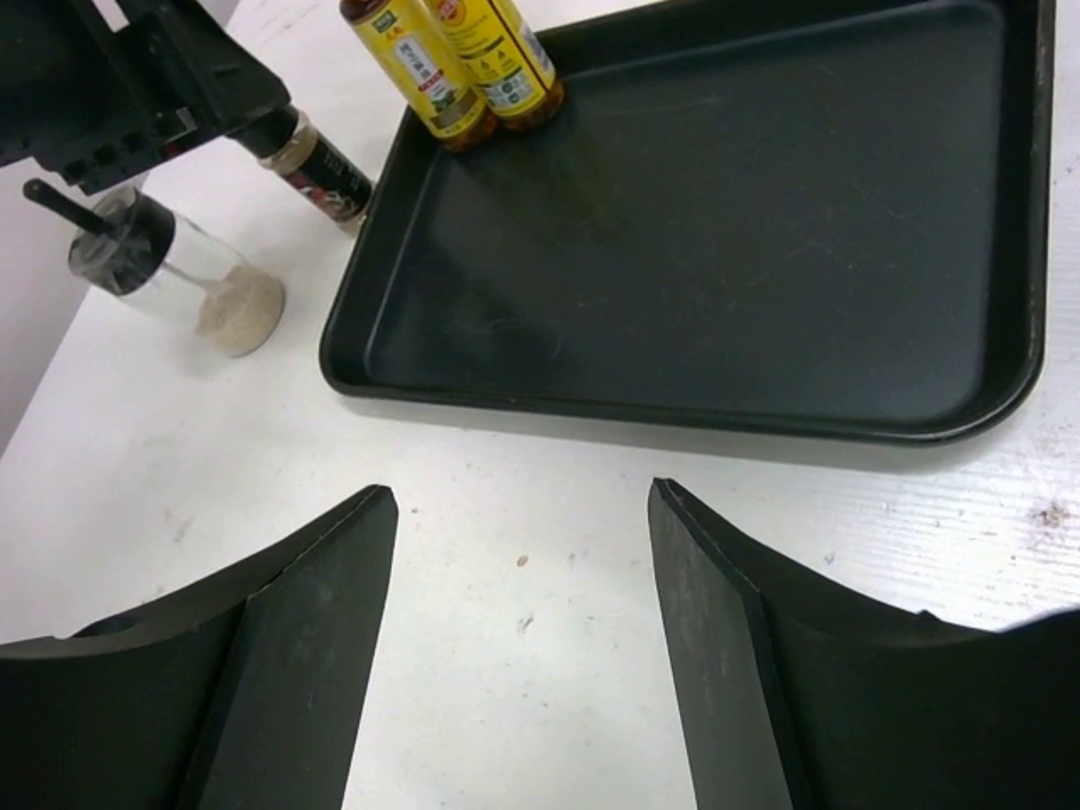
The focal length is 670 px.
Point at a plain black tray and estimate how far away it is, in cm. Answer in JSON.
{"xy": [773, 220], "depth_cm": 30.6}
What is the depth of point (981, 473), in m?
0.233
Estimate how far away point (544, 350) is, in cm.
34.0
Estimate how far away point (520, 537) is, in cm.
30.9
